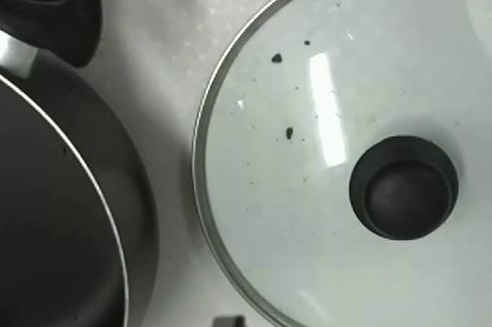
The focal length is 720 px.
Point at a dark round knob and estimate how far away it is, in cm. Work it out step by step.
Position in the image: (405, 180)
Edges: (365, 226), (441, 150)
Apparent size = sqrt((441 - 365)^2 + (226 - 150)^2) = 107 px
Physical size ≈ 6.0 cm
Distance = focal length * physical size / apparent size = 720 * 6.0 / 107 = 40.4 cm
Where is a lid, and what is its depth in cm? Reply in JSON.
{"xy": [409, 139], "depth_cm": 40.2}
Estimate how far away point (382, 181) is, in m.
0.38
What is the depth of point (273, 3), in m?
0.40
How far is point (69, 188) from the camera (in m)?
0.45
